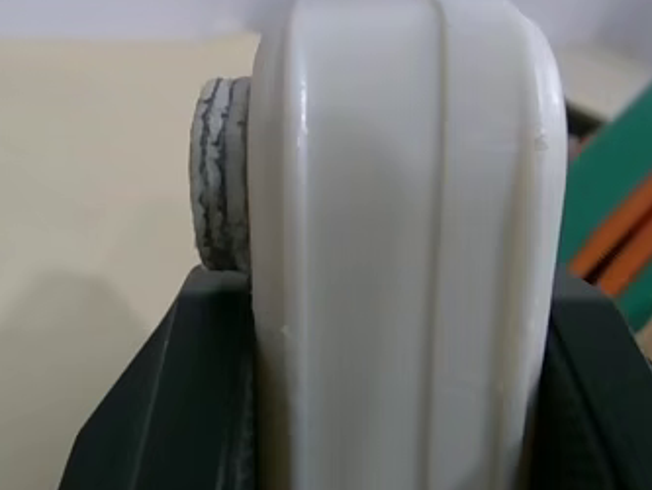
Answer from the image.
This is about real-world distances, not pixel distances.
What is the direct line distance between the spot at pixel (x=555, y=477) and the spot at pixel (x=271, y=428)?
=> approx 2.5cm
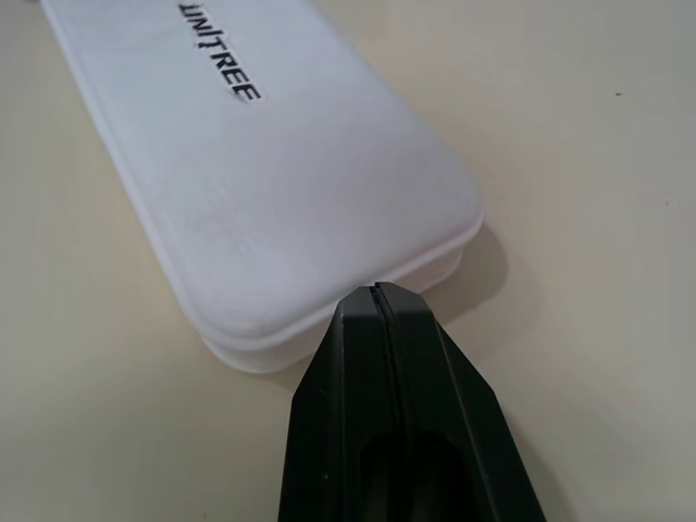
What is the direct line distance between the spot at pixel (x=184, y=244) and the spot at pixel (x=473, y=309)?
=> approx 7.8cm
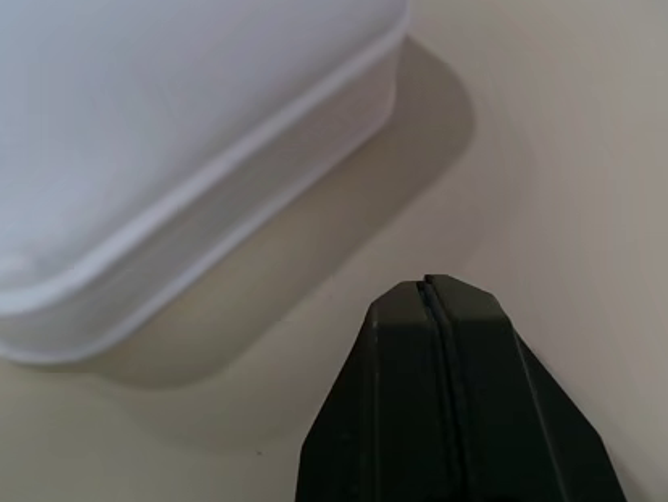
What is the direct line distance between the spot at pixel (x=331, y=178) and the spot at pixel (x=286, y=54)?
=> approx 2.9cm
